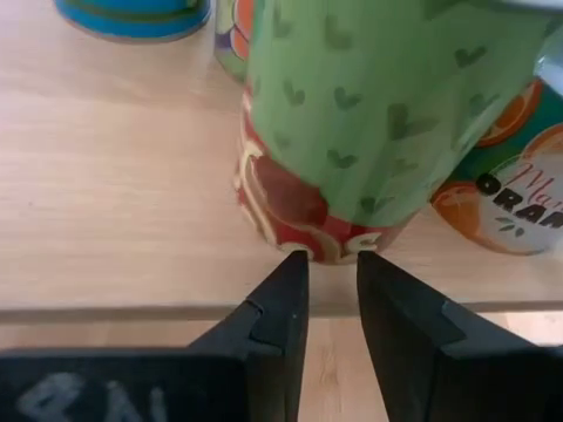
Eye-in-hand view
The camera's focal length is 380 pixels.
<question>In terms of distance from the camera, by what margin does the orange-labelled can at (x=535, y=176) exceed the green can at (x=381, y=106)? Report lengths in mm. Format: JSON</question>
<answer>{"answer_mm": 36}</answer>
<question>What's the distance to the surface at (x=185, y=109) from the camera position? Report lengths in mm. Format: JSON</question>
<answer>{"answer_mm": 145}</answer>
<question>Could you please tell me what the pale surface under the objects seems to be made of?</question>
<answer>Wood</answer>
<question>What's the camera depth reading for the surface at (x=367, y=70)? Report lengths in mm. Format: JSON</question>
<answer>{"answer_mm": 63}</answer>
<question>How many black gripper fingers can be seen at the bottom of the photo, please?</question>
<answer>Two</answer>
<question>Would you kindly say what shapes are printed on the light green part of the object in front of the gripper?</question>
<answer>Small green hearts</answer>
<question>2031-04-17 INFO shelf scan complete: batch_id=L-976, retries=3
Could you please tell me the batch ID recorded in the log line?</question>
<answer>L-976</answer>
